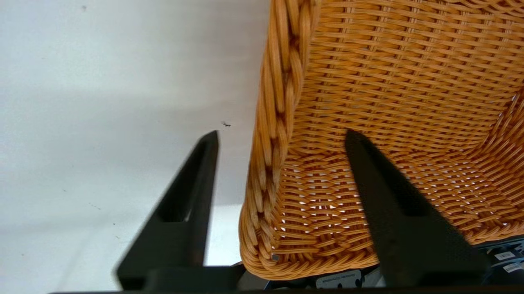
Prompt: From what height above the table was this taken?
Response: 16.8 cm

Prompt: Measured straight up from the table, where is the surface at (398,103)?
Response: 1.6 cm

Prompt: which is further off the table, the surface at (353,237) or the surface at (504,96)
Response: the surface at (353,237)

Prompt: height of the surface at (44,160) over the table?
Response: 0.0 cm

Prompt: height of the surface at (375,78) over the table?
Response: 1.5 cm

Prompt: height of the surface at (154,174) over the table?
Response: 0.0 cm

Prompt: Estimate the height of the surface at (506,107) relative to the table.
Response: 2.1 cm

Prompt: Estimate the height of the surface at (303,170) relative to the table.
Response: 2.3 cm

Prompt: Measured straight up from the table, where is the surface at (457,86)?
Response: 1.8 cm

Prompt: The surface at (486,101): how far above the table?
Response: 1.9 cm

